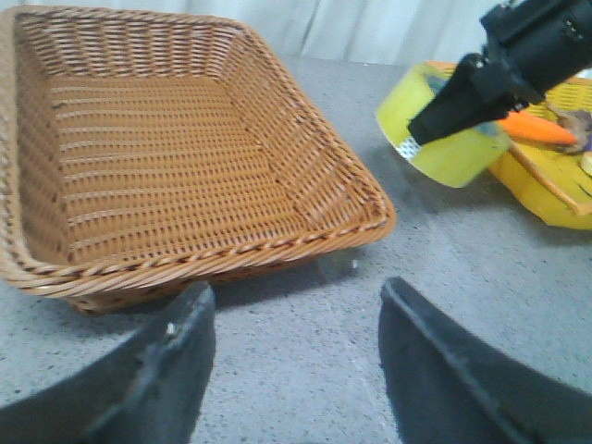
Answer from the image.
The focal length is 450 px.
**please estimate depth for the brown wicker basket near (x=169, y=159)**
0.392 m

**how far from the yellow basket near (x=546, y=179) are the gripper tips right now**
0.387 m

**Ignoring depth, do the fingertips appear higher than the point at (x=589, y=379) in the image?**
yes

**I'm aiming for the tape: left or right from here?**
right

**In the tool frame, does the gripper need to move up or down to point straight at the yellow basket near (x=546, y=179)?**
down

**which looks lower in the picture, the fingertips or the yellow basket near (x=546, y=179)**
the fingertips

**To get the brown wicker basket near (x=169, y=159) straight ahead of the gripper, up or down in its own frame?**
down

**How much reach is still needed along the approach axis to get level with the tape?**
0.268 m

